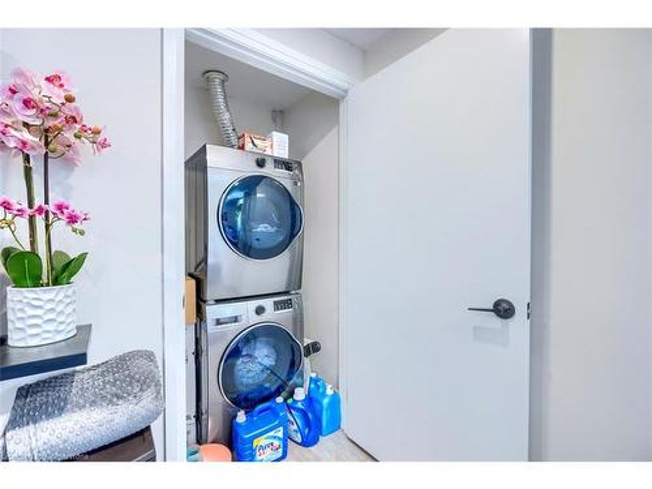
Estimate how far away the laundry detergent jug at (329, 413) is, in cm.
162.4
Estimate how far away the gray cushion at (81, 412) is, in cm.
56.1
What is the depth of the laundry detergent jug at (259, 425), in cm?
140.2
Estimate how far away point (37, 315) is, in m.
0.600
